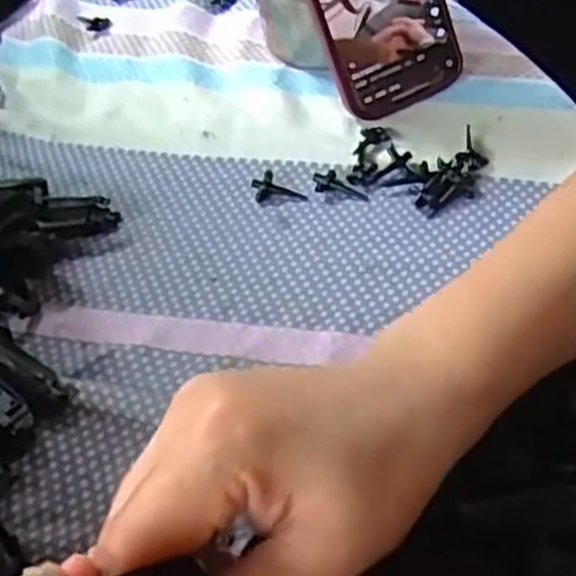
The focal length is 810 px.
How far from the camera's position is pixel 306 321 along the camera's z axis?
0.375 m

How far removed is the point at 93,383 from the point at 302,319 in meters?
0.094

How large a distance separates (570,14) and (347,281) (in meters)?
1.111

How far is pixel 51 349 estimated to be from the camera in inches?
15.43

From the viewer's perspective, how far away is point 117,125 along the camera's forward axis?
1.606ft

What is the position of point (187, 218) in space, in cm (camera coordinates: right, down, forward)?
(-5.2, -3.7, 43.3)

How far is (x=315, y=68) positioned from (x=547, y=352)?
283 millimetres

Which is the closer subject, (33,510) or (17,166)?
(33,510)

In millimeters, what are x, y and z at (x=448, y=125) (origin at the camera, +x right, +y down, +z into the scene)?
(88, -90, 436)

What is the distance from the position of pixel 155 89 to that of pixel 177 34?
0.170ft

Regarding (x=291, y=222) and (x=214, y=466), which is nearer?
(x=214, y=466)

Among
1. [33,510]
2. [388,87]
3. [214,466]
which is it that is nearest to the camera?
[214,466]

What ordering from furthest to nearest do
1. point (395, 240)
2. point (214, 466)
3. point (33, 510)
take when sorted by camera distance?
point (395, 240)
point (33, 510)
point (214, 466)

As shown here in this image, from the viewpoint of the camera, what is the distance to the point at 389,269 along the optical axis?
38.4 cm

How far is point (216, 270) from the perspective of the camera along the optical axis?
0.406 meters

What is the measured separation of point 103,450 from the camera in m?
0.353

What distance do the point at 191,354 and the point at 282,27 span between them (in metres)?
0.223

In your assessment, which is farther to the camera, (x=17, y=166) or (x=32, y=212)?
(x=17, y=166)

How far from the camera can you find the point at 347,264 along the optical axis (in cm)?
39.1

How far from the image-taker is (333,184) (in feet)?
1.386

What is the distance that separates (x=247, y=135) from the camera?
0.461 meters

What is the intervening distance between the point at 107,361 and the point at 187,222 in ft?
0.291

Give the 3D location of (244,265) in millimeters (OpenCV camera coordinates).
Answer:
(-21, -12, 405)
